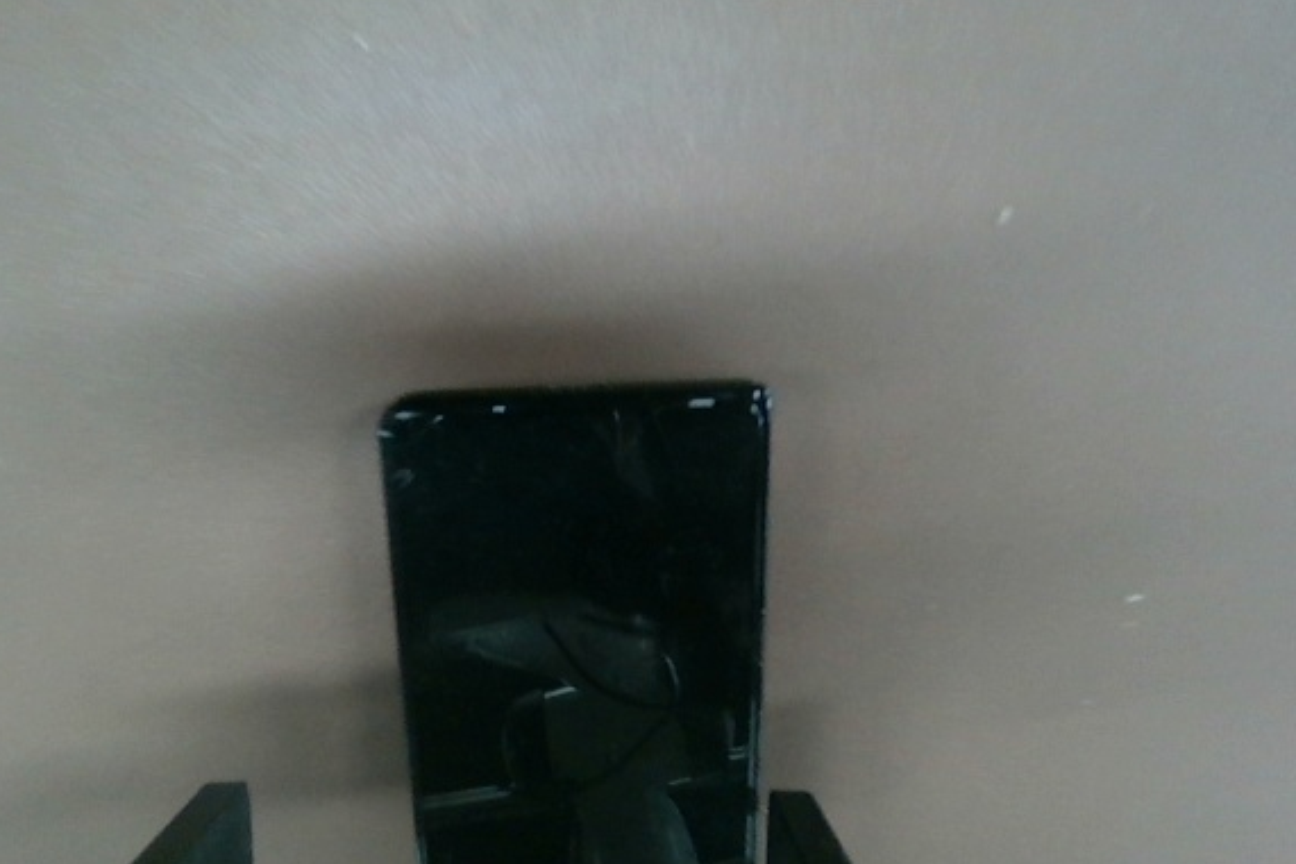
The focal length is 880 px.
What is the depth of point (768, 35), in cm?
14.8
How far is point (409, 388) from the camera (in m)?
0.16
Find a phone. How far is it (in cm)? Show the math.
Location: (577, 531)
Endpoints: (405, 706), (759, 706)
Span in pixels = 759 - 405 = 354 px
Real span ≈ 6.4 cm
Distance from the camera = focal length × real span / span in pixels = 880 × 6.4 / 354 = 15.9 cm
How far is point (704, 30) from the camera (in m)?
0.15
